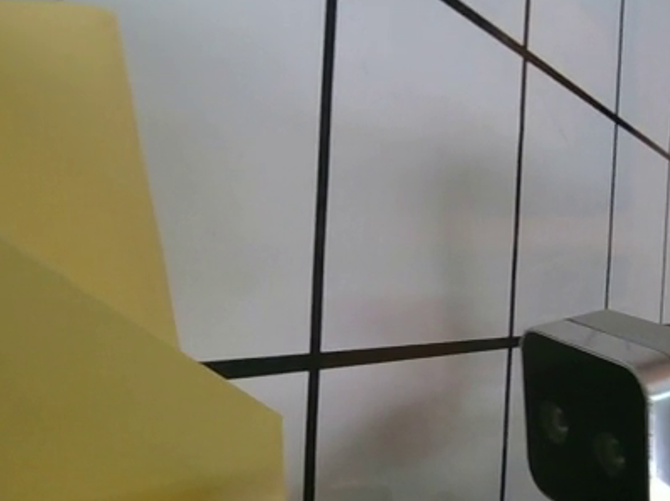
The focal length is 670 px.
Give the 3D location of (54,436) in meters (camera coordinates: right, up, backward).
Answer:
(-0.035, -0.023, -0.083)

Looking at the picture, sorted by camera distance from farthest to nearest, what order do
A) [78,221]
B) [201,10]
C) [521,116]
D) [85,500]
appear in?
1. [521,116]
2. [201,10]
3. [78,221]
4. [85,500]

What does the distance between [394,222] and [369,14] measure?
2.01 inches

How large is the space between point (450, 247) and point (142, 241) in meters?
0.104

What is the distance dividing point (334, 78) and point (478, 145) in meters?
0.068

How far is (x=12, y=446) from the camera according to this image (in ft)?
0.267

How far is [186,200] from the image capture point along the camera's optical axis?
125 millimetres

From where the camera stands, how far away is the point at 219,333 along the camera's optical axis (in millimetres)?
131

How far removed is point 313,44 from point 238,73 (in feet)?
0.079

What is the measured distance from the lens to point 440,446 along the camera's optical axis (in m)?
0.192

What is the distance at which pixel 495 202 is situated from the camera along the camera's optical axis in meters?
0.216

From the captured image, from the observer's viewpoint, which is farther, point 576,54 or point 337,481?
point 576,54

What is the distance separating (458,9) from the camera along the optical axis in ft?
0.644

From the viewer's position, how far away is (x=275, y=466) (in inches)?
3.90

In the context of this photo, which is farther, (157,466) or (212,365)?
(212,365)

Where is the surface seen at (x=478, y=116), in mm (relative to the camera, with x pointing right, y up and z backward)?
(45, 41, -206)

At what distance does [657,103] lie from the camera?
35.6cm

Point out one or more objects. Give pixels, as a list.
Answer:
- paper (4, 315)
